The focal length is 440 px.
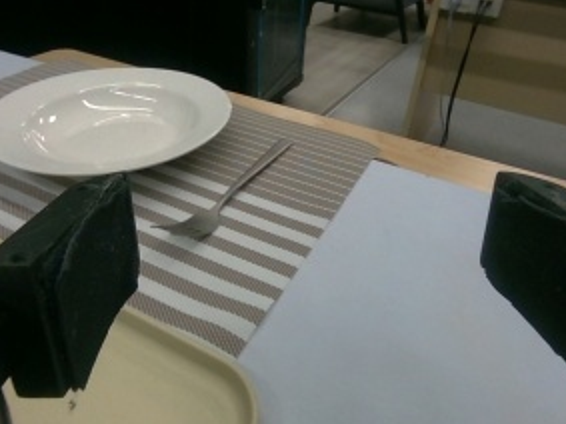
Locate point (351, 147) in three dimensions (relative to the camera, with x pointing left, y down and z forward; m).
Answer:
(-0.067, -0.065, 0.431)

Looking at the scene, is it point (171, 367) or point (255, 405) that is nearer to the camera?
point (255, 405)

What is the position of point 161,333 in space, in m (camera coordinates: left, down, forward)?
(0.065, 0.064, 0.232)

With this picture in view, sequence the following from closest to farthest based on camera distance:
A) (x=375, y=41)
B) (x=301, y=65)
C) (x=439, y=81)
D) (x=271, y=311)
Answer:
(x=271, y=311) < (x=439, y=81) < (x=301, y=65) < (x=375, y=41)

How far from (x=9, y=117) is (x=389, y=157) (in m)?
0.36

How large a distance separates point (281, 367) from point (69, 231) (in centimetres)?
18.3

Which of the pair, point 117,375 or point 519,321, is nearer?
point 117,375

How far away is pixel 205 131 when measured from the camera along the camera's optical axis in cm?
36.8

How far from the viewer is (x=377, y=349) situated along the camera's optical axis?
245mm

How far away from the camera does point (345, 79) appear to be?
8.093 feet

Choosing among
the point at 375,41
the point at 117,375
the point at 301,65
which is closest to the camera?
the point at 117,375

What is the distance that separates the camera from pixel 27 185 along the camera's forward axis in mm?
350

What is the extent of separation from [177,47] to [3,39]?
0.54m

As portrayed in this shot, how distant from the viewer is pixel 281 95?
2.04 m

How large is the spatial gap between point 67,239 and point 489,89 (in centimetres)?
149.1

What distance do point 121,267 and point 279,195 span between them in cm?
26.9

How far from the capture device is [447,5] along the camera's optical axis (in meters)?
1.29

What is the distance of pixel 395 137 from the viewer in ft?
1.63

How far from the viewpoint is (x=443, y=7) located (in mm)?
1299

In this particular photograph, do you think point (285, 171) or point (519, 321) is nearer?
point (519, 321)

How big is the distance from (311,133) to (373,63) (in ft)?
8.10

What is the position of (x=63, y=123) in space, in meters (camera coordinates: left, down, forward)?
(0.210, -0.085, 0.409)

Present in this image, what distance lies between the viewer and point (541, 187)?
0.09m
